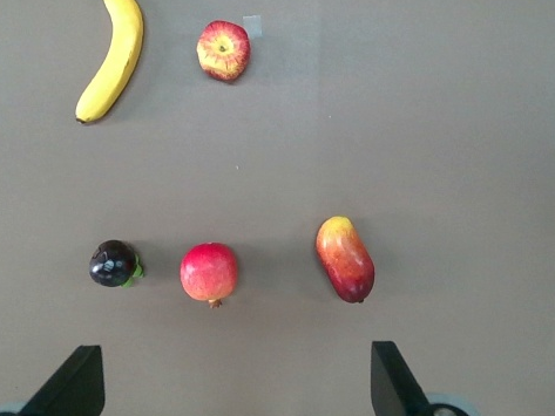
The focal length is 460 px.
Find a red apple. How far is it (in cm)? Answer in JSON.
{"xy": [224, 41], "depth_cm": 56.3}
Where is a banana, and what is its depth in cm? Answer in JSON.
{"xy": [102, 91], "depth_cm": 59.5}
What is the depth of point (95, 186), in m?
0.634
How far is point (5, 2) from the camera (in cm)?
60.4
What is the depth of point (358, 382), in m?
0.673
